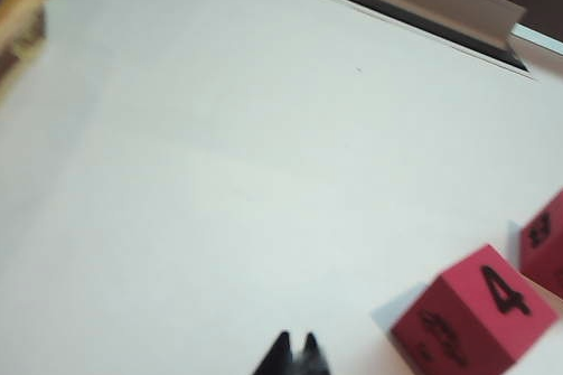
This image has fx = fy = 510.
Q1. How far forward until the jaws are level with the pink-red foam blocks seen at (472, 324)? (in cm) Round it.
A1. approx. 10cm

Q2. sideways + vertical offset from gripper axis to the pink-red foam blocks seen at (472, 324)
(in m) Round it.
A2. 0.07m to the right / 0.10m down

